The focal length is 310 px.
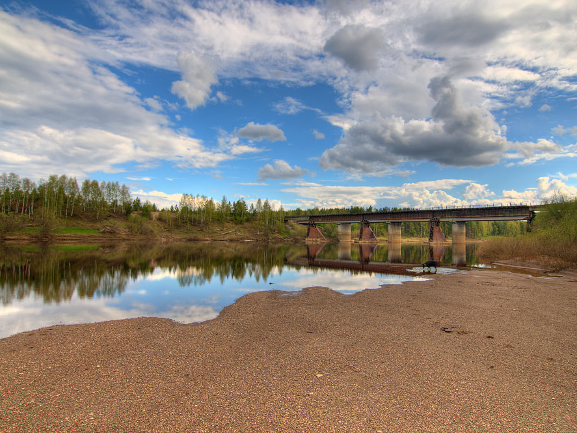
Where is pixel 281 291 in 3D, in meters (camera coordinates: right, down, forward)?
(-0.43, 5.32, 21.84)

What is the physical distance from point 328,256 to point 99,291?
154ft

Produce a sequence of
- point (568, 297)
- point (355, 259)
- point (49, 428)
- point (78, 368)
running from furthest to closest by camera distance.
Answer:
point (355, 259), point (568, 297), point (78, 368), point (49, 428)

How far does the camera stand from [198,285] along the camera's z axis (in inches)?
1003

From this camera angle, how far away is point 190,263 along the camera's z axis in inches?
1702

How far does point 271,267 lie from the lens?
40694 millimetres

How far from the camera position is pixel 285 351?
9.22 meters

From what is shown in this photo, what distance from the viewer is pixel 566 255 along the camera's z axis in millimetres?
31827

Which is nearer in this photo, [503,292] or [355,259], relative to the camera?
[503,292]

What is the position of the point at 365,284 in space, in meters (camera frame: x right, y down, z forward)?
(6.31, 5.59, 24.94)

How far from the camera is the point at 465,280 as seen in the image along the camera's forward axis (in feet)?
79.2

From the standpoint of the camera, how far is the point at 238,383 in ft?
23.5

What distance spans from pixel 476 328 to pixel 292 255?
52948 mm

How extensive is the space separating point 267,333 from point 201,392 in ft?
15.0

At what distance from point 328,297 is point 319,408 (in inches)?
491

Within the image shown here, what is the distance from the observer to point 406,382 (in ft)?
23.2

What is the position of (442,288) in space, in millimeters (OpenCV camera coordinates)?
(10581, 4941, 20891)

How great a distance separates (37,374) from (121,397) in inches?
118

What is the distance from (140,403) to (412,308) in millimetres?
12315

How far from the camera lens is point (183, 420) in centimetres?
571

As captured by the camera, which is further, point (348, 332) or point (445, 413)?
point (348, 332)

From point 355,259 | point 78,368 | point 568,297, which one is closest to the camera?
point 78,368

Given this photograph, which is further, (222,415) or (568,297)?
(568,297)
